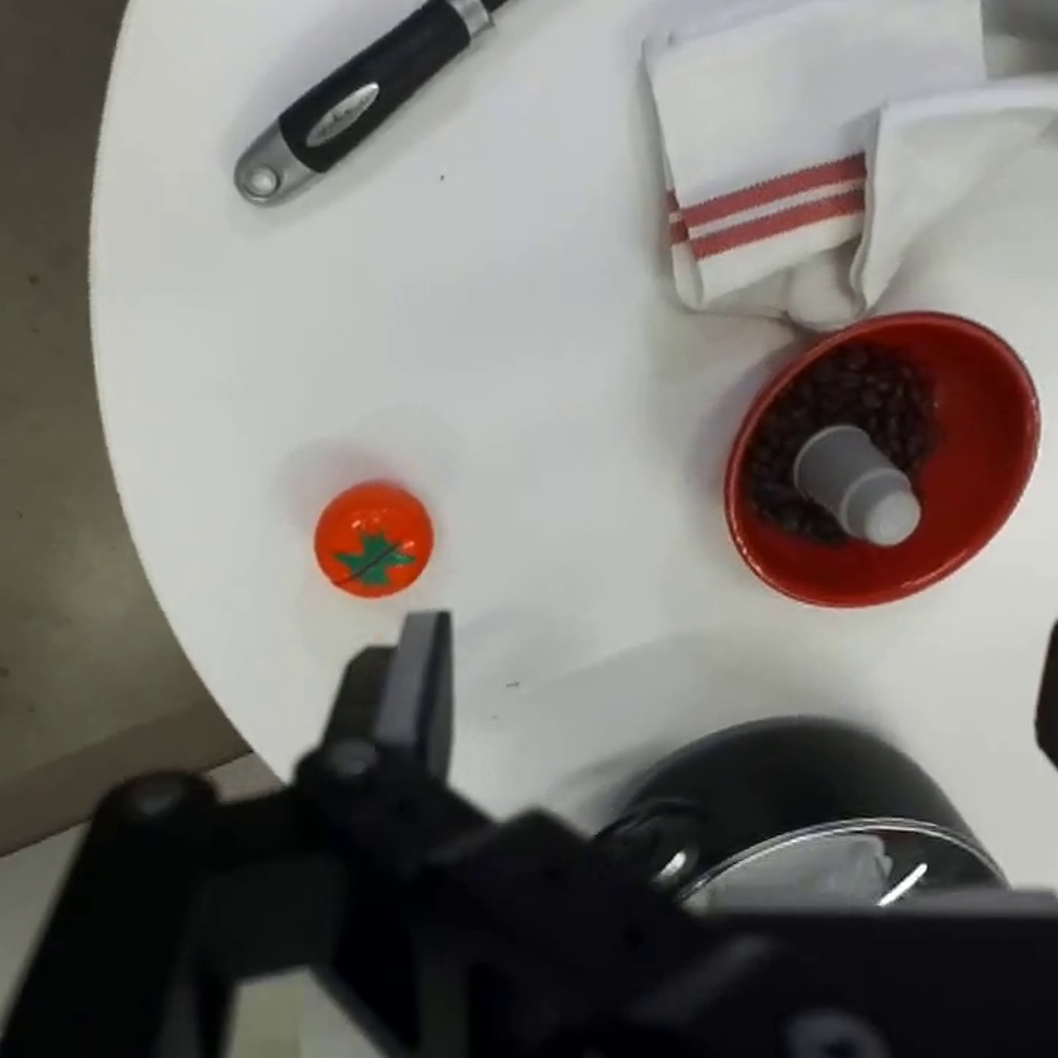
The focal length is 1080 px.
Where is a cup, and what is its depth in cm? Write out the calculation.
Position in the image: (851, 482)
Edges: (831, 515), (888, 458)
Size in pixels = sqrt((888 - 831)^2 + (515 - 458)^2) = 81 px
Physical size: about 4.0 cm
Depth = focal length * physical size / size in pixels = 1080 * 4.0 / 81 = 53.3 cm
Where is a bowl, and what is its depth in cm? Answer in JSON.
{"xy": [982, 440], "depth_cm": 57.3}
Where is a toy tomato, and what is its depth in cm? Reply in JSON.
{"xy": [373, 540], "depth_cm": 53.0}
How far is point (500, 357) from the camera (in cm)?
53.7
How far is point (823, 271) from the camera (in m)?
0.512
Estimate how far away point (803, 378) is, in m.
0.556
